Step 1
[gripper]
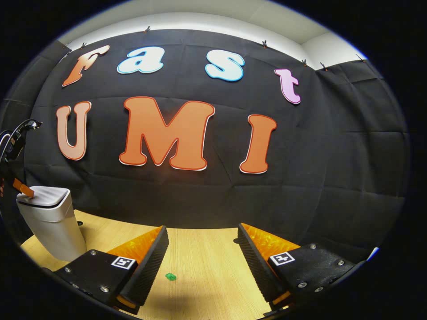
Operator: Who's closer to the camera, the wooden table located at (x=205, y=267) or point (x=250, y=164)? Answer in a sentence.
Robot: That would be the wooden table located at (x=205, y=267).
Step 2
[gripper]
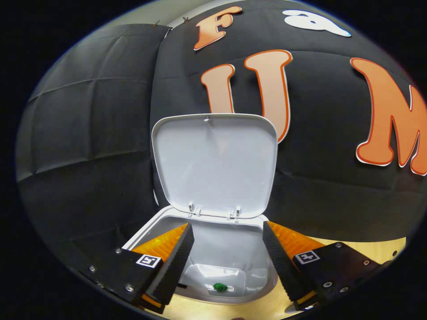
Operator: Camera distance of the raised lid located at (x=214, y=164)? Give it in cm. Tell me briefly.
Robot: Maybe 23.5 cm.
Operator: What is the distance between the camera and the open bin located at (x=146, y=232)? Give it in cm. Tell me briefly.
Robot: Maybe 21.0 cm.
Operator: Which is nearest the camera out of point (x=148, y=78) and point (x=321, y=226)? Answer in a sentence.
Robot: Point (x=321, y=226) is closest.
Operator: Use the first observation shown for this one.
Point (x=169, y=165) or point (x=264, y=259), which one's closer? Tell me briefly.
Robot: Should be point (x=264, y=259).
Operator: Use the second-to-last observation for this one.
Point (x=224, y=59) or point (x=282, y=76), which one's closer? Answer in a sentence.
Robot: That would be point (x=224, y=59).
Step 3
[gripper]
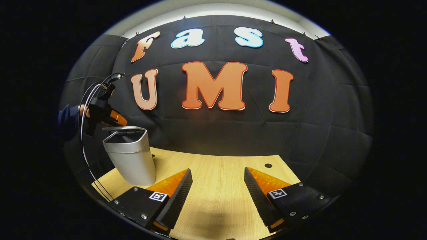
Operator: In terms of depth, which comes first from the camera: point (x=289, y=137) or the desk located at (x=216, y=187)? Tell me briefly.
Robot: Should be the desk located at (x=216, y=187).
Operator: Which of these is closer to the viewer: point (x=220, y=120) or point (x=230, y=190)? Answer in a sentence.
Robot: Point (x=230, y=190) is nearer the lens.
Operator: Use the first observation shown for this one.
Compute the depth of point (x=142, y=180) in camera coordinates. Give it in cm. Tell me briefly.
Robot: Close to 53.7 cm.
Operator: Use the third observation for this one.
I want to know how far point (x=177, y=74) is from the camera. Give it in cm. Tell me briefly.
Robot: Looks like 54.9 cm.
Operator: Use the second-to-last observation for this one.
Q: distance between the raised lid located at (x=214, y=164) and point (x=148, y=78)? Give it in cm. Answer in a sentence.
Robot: I'd say 70.0 cm.
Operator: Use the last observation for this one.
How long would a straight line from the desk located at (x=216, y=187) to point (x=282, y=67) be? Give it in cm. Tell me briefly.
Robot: Just about 84.6 cm.
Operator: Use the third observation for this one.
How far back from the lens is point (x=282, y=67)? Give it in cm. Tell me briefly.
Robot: 47.3 cm, roughly.
